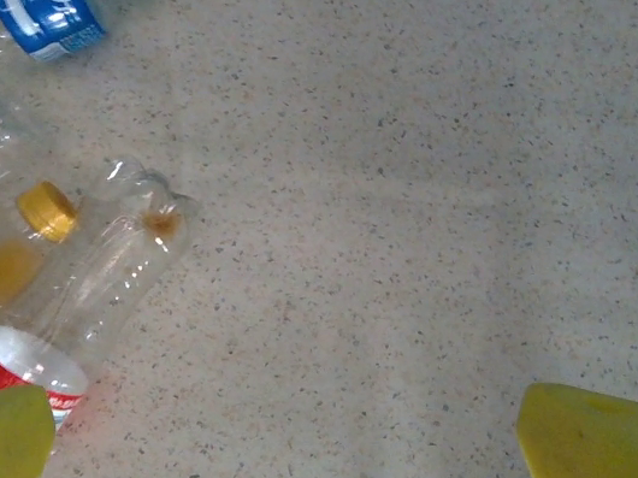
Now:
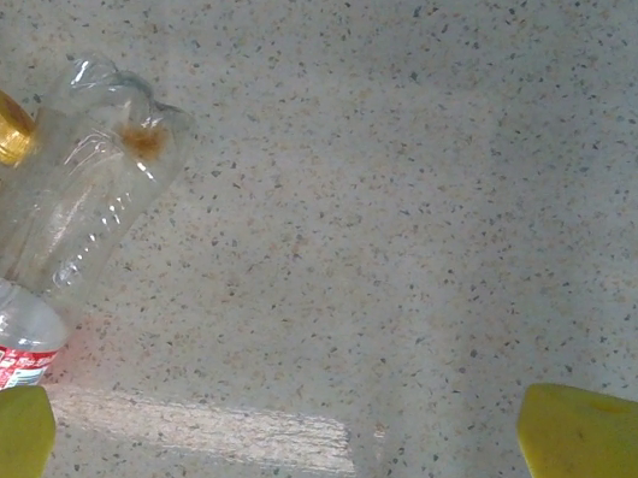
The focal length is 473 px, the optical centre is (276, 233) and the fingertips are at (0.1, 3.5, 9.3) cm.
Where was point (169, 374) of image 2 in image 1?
[174, 425]
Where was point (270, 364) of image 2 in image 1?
[263, 416]
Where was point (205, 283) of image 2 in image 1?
[208, 343]
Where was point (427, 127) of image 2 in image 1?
[393, 211]
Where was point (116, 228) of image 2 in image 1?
[135, 291]
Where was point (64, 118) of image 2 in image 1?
[100, 205]
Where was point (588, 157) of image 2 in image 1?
[530, 233]
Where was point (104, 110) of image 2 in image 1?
[131, 199]
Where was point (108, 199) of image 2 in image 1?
[130, 269]
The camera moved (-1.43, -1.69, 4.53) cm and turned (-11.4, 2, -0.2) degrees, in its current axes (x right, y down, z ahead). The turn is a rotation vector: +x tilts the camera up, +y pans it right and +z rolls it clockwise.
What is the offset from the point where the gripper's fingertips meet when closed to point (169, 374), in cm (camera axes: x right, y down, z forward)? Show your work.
Match in image 1: (174, 425)
Lens distortion: small
Corrected for the turn = (174, 425) rotated by (11.4, -2, 0.2) degrees = (162, 323)
Parallax in y = 323 - 374 = -51 px
Pixels from centre = 323 - 233 = 90 px
Depth = (focal length * move down - pixels from centre * move ahead) / parallax = (473 * (-1.69) - 90 * 4.53) / (-51) = (-799.37 - 407.7) / (-51) = -1207.07 / (-51) = 23.7 cm
Right of the camera = (x - centre x) * depth / focal length = (169 - 276) * 23.7 / 473 = -5.4 cm
Down from the camera = (y - centre y) * depth / focal length = (374 - 233) * 23.7 / 473 = 7.1 cm
From the fingertips = (right, down, depth) - fingertips = (-5.4, 7.1, 23.7) - (0.1, 3.5, 9.3) = (-5.5, 3.6, 14.4) cm
Between the fingers? no
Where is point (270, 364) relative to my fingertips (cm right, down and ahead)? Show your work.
Match in image 1: (263, 416)
Lens distortion: small
Corrected for the turn = (263, 416) rotated by (11.4, -2, 0.2) degrees = (247, 314)
Parallax in y = 314 - 364 = -50 px
Pixels from centre = 314 - 233 = 81 px
Depth = (focal length * move down - pixels from centre * move ahead) / parallax = (473 * (-1.69) - 81 * 4.53) / (-50) = (-799.37 - 366.93) / (-50) = -1166.3 / (-50) = 23.3 cm
Right of the camera = (x - centre x) * depth / focal length = (270 - 276) * 23.3 / 473 = -0.3 cm
Down from the camera = (y - centre y) * depth / focal length = (364 - 233) * 23.3 / 473 = 6.5 cm
From the fingertips = (right, down, depth) - fingertips = (-0.3, 6.5, 23.3) - (0.1, 3.5, 9.3) = (-0.4, 3.0, 14.0) cm
Between the fingers? no
